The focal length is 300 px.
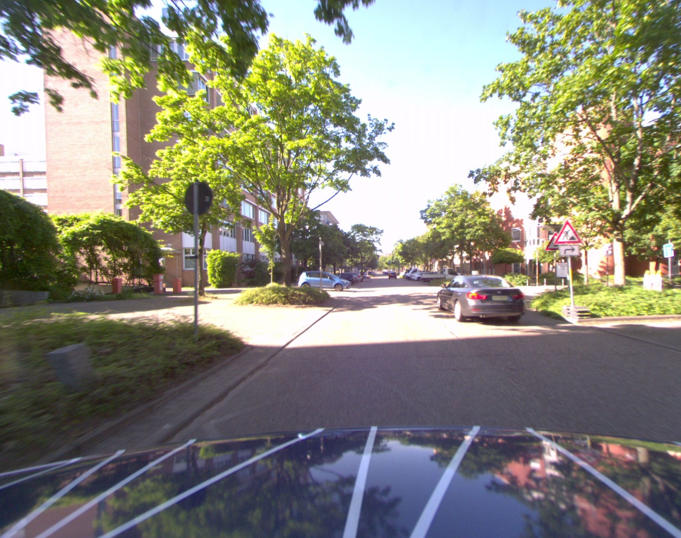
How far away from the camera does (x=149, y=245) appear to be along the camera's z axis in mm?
24916

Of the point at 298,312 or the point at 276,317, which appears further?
the point at 298,312

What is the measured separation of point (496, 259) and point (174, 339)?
39.3 m

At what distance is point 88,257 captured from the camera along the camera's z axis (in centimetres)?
2637

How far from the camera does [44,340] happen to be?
5.37m

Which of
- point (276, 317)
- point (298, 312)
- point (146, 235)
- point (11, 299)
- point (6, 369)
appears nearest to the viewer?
point (6, 369)

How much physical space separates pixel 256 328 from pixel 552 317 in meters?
9.26

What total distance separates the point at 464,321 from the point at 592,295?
217 inches

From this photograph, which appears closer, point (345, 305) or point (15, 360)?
point (15, 360)

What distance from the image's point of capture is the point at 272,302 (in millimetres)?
13493

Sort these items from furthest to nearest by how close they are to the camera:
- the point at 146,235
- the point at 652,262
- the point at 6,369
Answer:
the point at 652,262 → the point at 146,235 → the point at 6,369

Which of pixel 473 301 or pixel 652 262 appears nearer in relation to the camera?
pixel 473 301

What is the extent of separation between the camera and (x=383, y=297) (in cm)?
1864

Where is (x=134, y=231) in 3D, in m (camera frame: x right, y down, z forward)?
(-14.28, -2.62, 23.35)

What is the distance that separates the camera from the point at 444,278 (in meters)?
32.1

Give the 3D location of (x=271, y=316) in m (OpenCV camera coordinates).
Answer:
(-2.37, 1.74, 11.28)

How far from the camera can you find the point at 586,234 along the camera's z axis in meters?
25.9

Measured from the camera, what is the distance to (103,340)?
5053 mm

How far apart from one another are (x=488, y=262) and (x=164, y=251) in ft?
145

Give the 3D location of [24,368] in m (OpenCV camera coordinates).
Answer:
(-3.96, 1.27, 4.33)

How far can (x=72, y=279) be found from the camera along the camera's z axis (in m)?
18.9

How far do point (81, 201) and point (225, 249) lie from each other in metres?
12.6

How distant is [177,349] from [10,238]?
1621 centimetres
